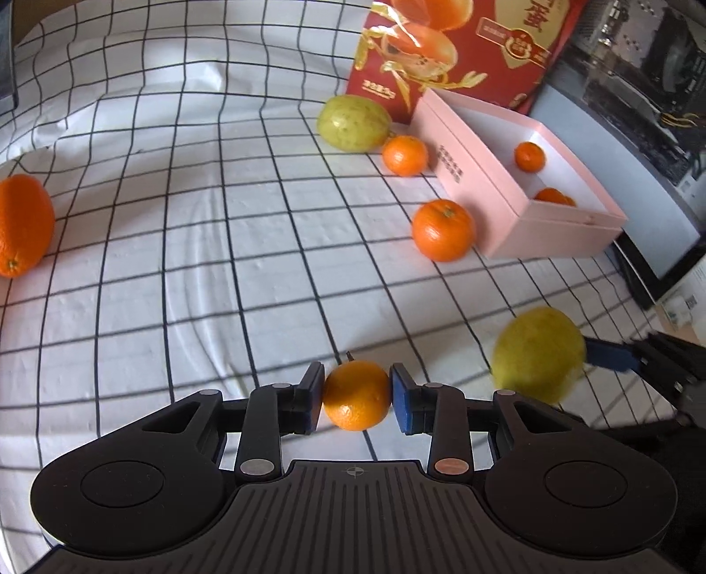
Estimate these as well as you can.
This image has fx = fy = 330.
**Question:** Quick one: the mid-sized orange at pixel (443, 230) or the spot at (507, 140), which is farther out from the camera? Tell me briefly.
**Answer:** The spot at (507, 140) is farther.

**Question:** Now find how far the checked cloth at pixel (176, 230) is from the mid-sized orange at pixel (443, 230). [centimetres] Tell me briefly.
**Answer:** Looks like 18.7 cm.

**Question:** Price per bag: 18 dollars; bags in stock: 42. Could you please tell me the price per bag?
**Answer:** The price per bag is 18 dollars.

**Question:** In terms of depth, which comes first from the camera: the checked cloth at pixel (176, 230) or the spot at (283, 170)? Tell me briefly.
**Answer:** Looks like the checked cloth at pixel (176, 230).

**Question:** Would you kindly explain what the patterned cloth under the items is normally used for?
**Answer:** It is normally used to cover and protect a table or similar surface.

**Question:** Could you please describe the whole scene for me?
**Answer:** A black gripper is closed around a small orange fruit above a white cloth with a dark grid pattern. Other orange and yellow-green fruits are spread around, and a pink box with more orange fruits inside stands toward the upper right. A red printed package and what looks like an open computer case are in the background, and another dark gripper is near a yellow-green fruit on the right.

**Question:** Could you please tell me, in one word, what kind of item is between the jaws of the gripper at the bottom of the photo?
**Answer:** Orange

